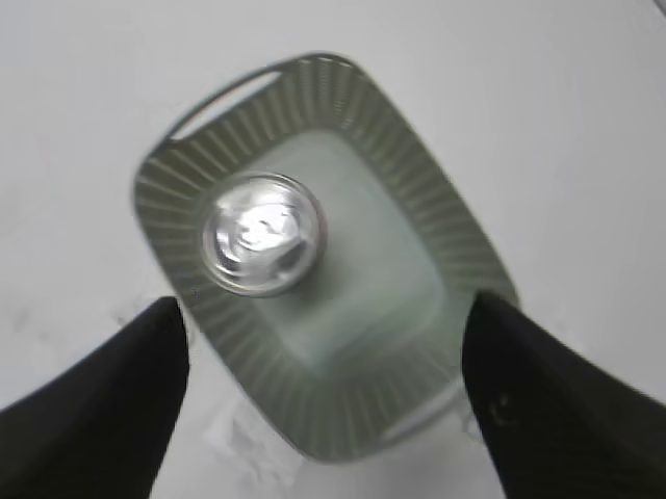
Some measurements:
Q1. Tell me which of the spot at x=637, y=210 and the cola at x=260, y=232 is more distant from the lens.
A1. the spot at x=637, y=210

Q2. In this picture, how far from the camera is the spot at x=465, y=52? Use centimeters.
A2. roughly 35.9 cm

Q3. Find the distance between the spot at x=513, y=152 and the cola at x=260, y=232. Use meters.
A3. roughly 0.212 m

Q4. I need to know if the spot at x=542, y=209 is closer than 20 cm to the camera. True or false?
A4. false

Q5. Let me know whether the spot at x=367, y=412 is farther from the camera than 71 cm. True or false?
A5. false

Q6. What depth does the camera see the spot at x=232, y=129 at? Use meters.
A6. roughly 0.305 m

